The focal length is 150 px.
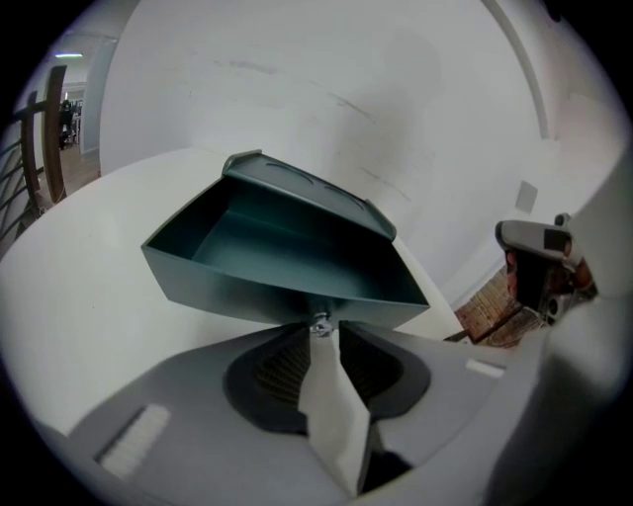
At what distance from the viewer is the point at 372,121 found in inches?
13.88

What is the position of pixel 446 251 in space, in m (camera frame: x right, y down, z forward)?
(0.819, -0.003, 0.784)

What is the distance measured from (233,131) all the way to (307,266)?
46.8 cm

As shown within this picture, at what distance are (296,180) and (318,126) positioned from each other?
0.994 ft

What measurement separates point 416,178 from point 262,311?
0.656 m

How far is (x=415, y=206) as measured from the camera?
562 millimetres

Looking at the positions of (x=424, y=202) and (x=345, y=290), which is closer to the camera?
(x=345, y=290)

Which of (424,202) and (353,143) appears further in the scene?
(424,202)

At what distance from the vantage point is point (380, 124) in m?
0.359

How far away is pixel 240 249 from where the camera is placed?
0.147m

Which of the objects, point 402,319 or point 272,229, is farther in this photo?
point 272,229

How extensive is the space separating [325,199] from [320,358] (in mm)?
187

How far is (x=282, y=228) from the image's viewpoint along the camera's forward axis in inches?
7.75

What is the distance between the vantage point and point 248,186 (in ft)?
0.489

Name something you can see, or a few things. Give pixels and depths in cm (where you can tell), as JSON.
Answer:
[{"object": "drawer", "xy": [267, 247], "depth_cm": 16.2}, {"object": "small metal knob", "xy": [320, 322]}]

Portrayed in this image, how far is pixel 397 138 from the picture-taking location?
38.9 centimetres

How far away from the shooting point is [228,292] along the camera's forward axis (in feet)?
0.293

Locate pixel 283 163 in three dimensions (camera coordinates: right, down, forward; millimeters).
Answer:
(-63, -160, 243)
